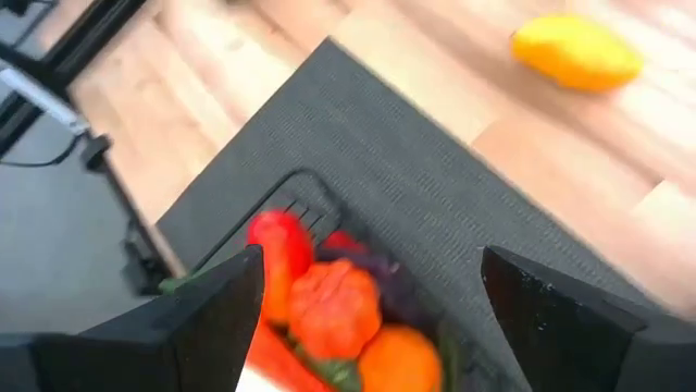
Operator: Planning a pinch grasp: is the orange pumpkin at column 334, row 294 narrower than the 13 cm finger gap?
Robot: Yes
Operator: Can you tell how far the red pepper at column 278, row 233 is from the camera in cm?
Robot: It's roughly 29.8 cm from the lens.
